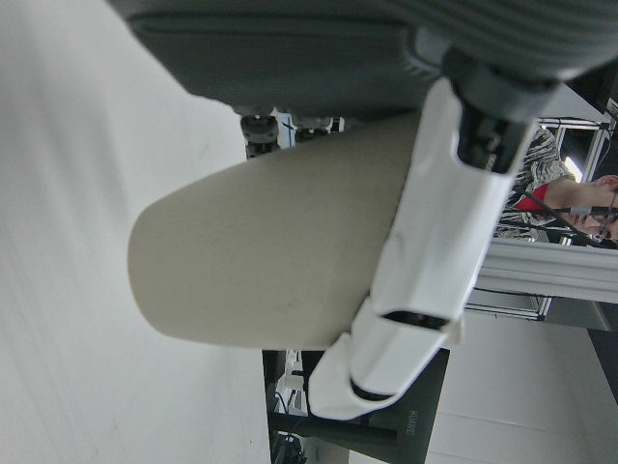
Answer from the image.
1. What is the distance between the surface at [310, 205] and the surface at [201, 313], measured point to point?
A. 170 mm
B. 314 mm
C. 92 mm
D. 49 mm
D
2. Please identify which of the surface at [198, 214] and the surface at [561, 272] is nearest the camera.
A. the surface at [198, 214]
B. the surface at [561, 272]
A
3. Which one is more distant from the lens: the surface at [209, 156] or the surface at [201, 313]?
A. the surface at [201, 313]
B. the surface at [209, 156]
B
